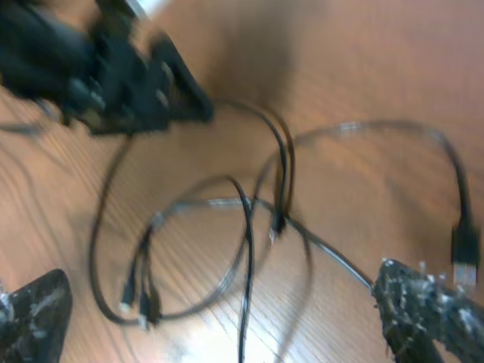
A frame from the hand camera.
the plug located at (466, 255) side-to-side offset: right by 175 mm
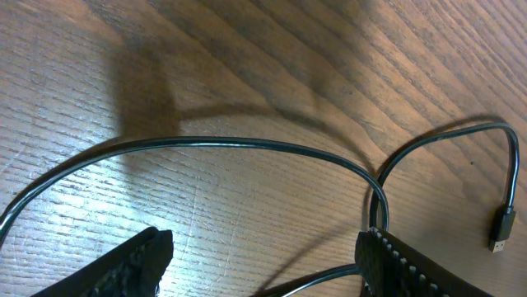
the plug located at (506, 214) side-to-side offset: right by 204 mm
